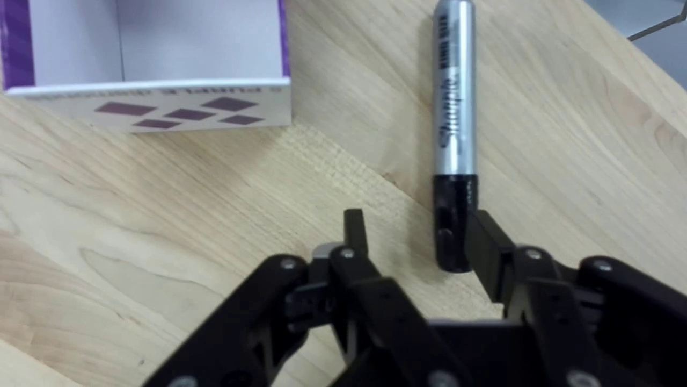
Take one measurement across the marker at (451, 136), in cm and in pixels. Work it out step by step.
True size ≈ 2.0 cm
Endpoints: (435, 136), (475, 136)
Size in the image = 475 − 435 = 40 px
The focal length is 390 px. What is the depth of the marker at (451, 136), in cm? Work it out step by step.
Depth = focal length × true size ÷ size in the image = 390 × 2.0 ÷ 40 = 19.5 cm
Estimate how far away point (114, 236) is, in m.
0.191
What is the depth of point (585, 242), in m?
0.225
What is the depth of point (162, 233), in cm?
19.4
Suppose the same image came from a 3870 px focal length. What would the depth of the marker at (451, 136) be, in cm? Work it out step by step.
Depth = focal length × true size ÷ size in the image = 3870 × 2.0 ÷ 40 = 193.5 cm
